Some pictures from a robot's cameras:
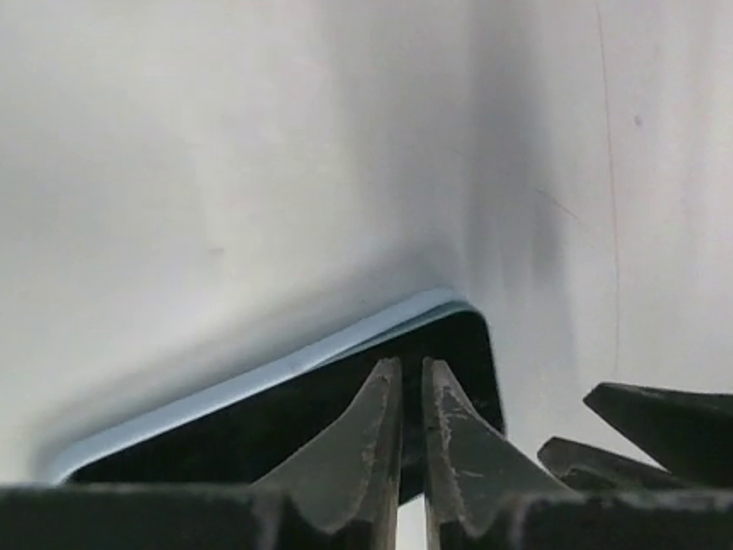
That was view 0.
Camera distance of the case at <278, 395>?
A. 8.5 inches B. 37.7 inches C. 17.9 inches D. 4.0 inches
A. 8.5 inches
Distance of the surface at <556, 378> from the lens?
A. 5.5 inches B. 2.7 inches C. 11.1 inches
C. 11.1 inches
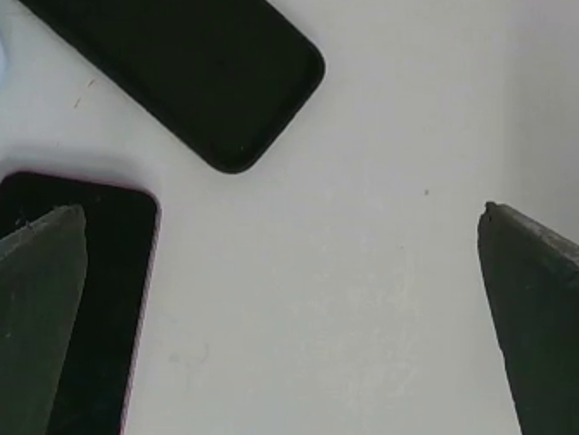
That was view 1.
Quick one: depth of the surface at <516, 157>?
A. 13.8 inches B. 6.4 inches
A. 13.8 inches
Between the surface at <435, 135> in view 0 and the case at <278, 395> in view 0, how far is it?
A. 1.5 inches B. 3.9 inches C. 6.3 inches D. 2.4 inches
B. 3.9 inches
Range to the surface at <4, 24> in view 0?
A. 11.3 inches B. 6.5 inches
B. 6.5 inches
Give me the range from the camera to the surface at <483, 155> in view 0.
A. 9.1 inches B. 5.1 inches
A. 9.1 inches
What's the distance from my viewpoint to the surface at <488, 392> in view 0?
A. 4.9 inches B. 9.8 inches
B. 9.8 inches
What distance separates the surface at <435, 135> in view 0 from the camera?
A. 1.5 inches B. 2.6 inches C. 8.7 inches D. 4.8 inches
C. 8.7 inches
